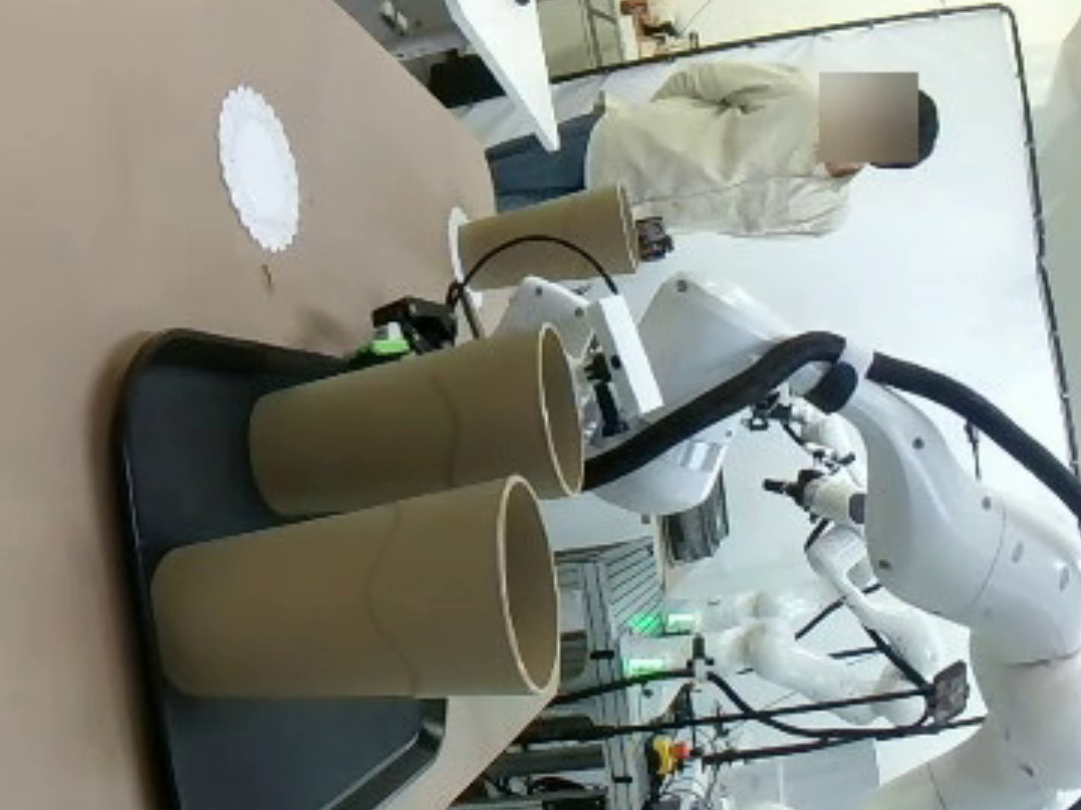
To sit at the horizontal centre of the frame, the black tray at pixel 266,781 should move right.
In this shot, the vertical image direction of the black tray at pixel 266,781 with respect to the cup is down.
